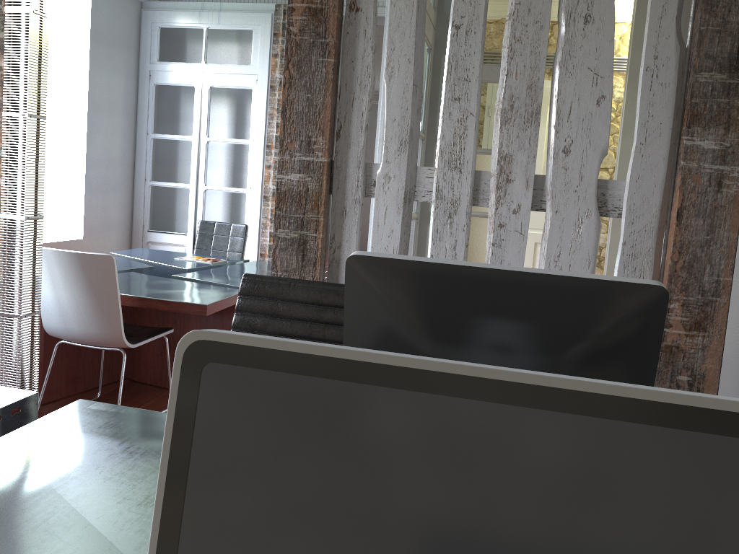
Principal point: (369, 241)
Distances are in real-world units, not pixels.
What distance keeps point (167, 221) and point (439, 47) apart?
3.73 m

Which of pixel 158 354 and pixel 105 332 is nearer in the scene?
pixel 105 332

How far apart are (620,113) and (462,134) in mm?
3695

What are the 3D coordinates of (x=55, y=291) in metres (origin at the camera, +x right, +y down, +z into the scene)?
(-1.46, 0.24, 2.98)

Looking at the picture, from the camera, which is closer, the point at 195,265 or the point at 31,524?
the point at 31,524

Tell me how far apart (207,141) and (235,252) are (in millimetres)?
1226

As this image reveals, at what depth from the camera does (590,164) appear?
2017 mm

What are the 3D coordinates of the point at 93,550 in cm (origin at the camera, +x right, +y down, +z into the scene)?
(-43, 48, 99)

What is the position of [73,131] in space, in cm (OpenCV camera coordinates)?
(-242, -89, 521)

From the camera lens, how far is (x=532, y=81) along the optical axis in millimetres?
2036

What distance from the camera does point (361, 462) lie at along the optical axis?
42cm

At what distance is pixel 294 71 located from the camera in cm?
216

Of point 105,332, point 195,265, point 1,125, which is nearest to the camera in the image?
point 1,125

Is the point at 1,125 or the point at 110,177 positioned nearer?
the point at 1,125

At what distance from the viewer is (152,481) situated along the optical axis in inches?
47.8

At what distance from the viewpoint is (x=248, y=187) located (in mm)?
5653

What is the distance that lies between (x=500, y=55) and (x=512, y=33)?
3.55 metres

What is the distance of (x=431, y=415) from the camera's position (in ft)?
1.35

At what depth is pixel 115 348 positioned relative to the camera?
308 cm

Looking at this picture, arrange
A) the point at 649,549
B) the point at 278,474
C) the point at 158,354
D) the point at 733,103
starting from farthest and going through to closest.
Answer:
the point at 158,354 → the point at 733,103 → the point at 278,474 → the point at 649,549

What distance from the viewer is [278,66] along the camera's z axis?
5.50 m

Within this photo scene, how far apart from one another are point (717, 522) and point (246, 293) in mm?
1662

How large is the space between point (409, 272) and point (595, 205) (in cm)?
123
